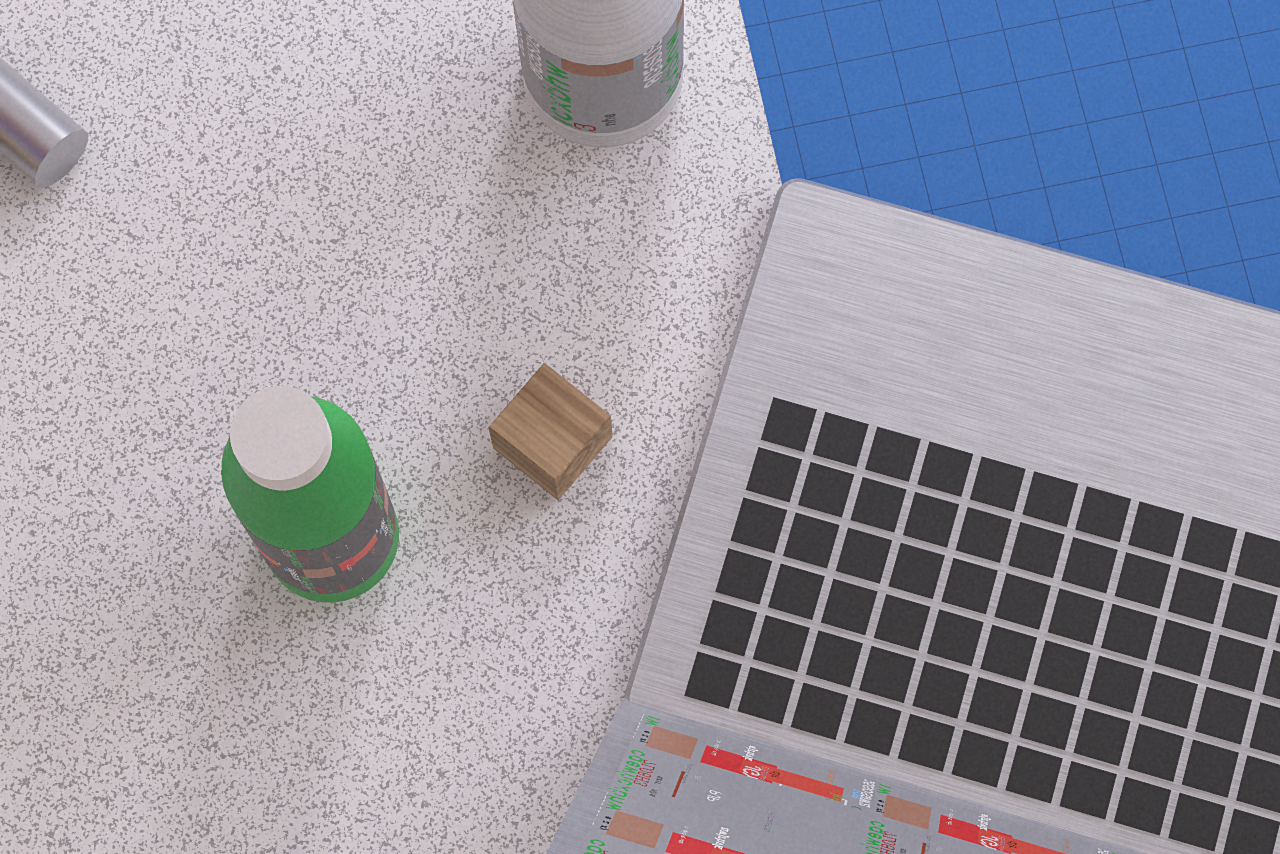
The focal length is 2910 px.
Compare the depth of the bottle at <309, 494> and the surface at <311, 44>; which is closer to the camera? The bottle at <309, 494>
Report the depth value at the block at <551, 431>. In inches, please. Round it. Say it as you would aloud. Forty inches
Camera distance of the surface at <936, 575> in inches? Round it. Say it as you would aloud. Forty inches
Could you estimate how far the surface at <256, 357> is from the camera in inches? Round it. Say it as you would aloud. Forty-one inches
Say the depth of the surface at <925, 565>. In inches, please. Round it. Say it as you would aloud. Forty inches
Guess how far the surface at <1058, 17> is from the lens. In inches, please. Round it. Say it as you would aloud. Forty-two inches
